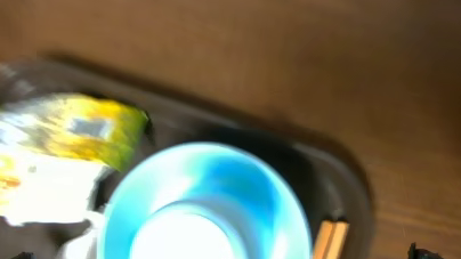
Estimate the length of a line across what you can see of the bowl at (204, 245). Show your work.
True size ~ 12.1 cm
Opposite edges: (98, 249), (309, 249)
Size in pixels = 309 - 98 = 211 px
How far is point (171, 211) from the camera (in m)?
0.17
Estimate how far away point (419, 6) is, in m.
0.26
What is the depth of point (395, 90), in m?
0.25
